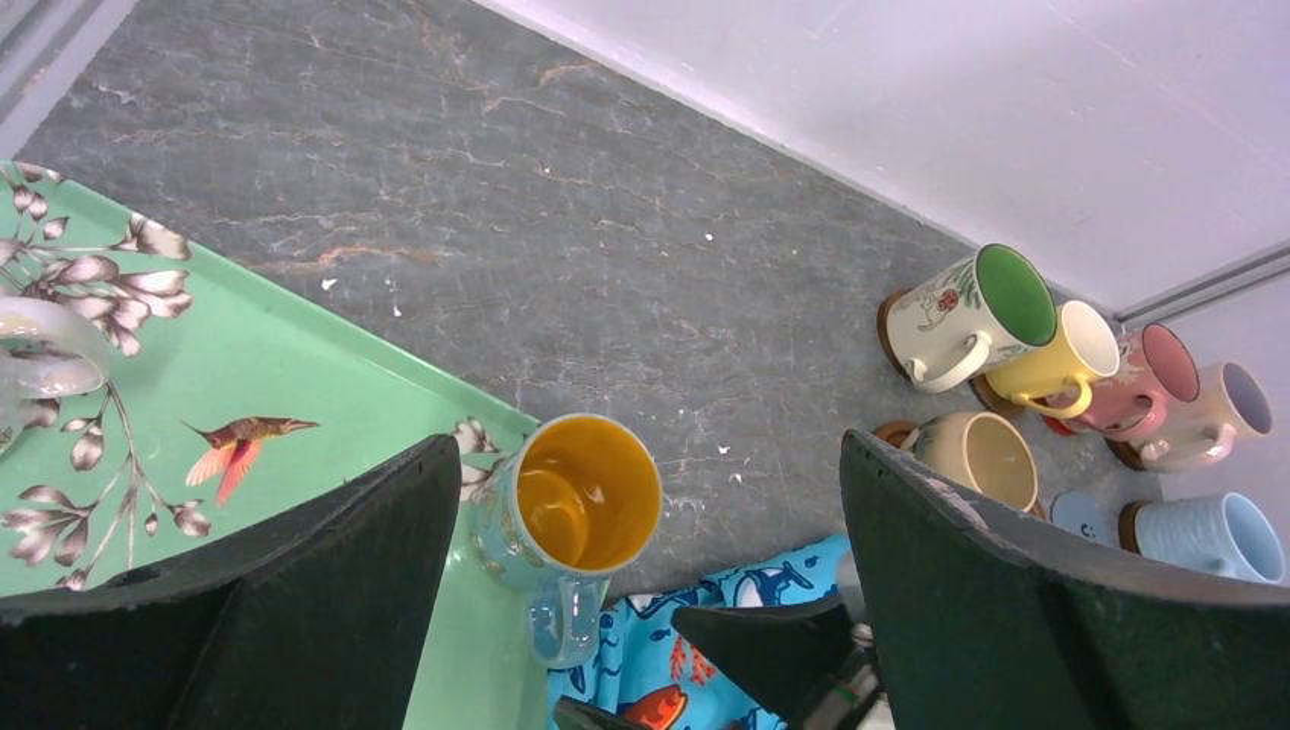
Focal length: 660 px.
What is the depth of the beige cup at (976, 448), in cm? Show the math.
Actual span ≈ 10.1 cm
Edges: (924, 422), (1036, 478)
Apparent span = √((1036 − 924)² + (478 − 422)²) = 125 px
Depth = focal length × actual span ÷ apparent span = 660 × 10.1 ÷ 125 = 53.3 cm
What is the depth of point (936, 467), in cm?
52.1
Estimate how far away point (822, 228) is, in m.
0.682
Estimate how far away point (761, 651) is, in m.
0.294
